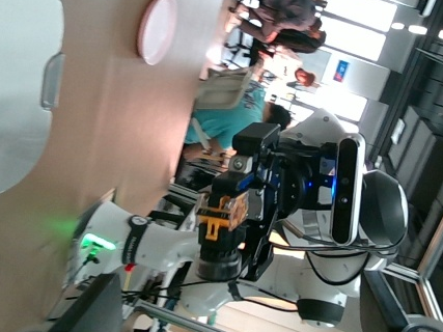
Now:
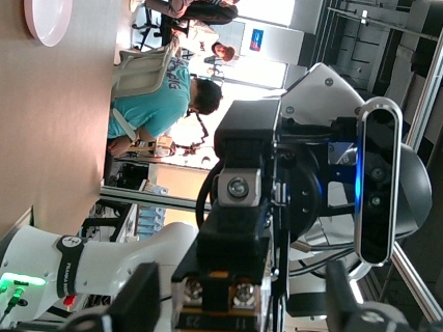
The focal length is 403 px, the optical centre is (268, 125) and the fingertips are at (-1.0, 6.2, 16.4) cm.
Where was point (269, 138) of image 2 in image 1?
[259, 142]
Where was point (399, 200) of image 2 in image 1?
[374, 215]
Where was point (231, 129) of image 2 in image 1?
[242, 135]
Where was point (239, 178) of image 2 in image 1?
[239, 159]
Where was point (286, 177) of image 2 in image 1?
[282, 174]
